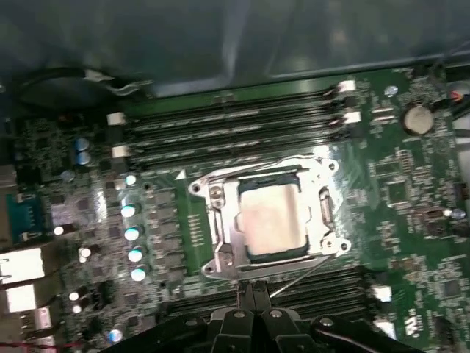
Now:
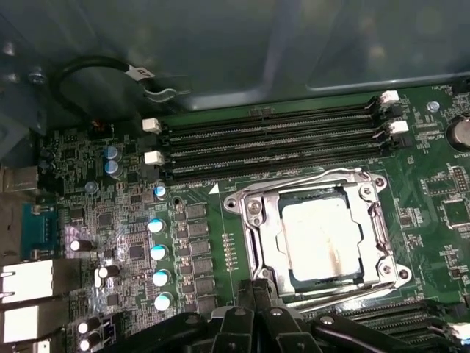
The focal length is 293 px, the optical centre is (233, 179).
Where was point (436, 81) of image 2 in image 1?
[398, 64]
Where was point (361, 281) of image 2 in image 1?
[307, 253]
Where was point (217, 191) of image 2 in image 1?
[183, 177]
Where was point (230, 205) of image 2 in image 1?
[196, 189]
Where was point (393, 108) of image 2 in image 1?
[348, 99]
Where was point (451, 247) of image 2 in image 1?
[387, 223]
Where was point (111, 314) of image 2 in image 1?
[97, 283]
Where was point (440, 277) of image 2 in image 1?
[374, 247]
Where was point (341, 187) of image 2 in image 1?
[295, 173]
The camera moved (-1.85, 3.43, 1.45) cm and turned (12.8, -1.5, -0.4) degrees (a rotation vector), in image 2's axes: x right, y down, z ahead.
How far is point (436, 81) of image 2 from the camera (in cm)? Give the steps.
Same point in image 1: (398, 64)
Lens distortion: small
Corrected for the turn = (398, 64) rotated by (-12.8, 1.5, 0.4) degrees = (399, 135)
Disparity in y = 135 − 81 = 54 px
Pixels from centre = 135 − 179 = -44 px
Depth = (focal length × move down − pixels from centre × move ahead) / disparity = (293 × 3.43 − (-44) × 1.45) / 54 = (1004.99 − (-63.8)) / 54 = 1068.79 / 54 = 19.8 cm
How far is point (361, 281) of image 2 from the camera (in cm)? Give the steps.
Same point in image 1: (307, 253)
Lens distortion: small
Corrected for the turn = (307, 253) rotated by (-12.8, 1.5, 0.4) degrees = (321, 330)
Disparity in y = 330 − 281 = 49 px
Pixels from centre = 330 − 179 = 151 px
Depth = (focal length × move down − pixels from centre × move ahead) / disparity = (293 × 3.43 − 151 × 1.45) / 49 = (1004.99 − 218.95) / 49 = 786.04 / 49 = 16.0 cm
